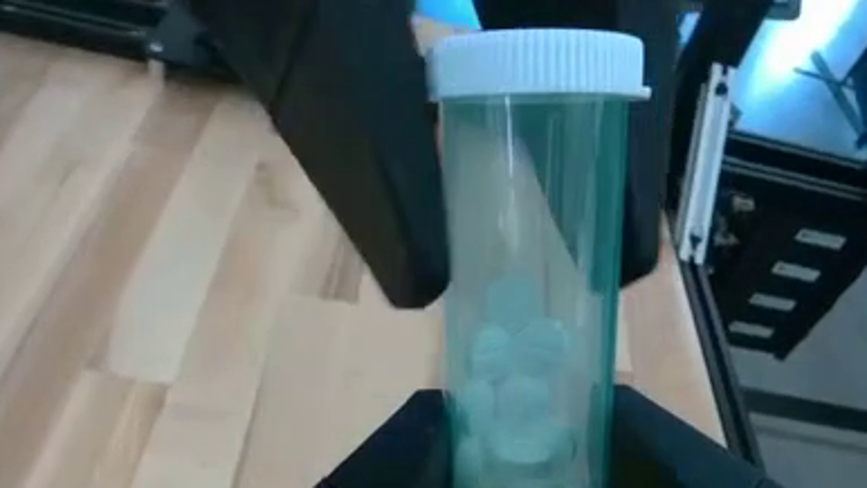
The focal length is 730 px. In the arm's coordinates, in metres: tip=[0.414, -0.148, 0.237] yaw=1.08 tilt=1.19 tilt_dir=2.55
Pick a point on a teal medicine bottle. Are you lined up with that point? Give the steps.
Teal medicine bottle: at (524, 313)
Going straight down, the gripper lands at: (516, 424)
Offset right in the image ≈ -0.008 m
Offset up in the image ≈ -0.004 m
Image right, in the arm's axes = (cos(yaw), sin(yaw)) = (cos(1.08), sin(1.08)) = (0.471, 0.882)
Image up, in the arm's axes = (-sin(yaw), cos(yaw)) = (-0.882, 0.471)
Move = offset right × image right + offset up × image up = -0.008 × (0.471, 0.882) + (-0.004) × (-0.882, 0.471) = (0.000, -0.009) m
Goal = tip + move = (0.414, -0.148) + (0.000, -0.009) = (0.414, -0.157) m
Length of the move = √(0.000² + (-0.009)²) = 0.009 m
Lined up (within 0.02 m)? 0.009 < 0.02, so yes
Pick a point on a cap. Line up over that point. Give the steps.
Cap: at (537, 70)
Going straight down, the gripper lands at: (516, 424)
Offset right in the image ≈ -0.013 m (as if seen from straight overhead; perspective puts the point's pixel right of the landing spot)
Offset up in the image ≈ 0.008 m
Image right, in the arm's axes = (cos(yaw), sin(yaw)) = (cos(1.08), sin(1.08)) = (0.471, 0.882)
Image up, in the arm's axes = (-sin(yaw), cos(yaw)) = (-0.882, 0.471)
Move = offset right × image right + offset up × image up = -0.013 × (0.471, 0.882) + 0.008 × (-0.882, 0.471) = (-0.013, -0.008) m
Goal = tip + move = (0.414, -0.148) + (-0.013, -0.008) = (0.401, -0.156) m
Length of the move = √((-0.013)² + (-0.008)²) = 0.015 m
Lined up already (within 0.02 m)? 0.015 < 0.02, so yes
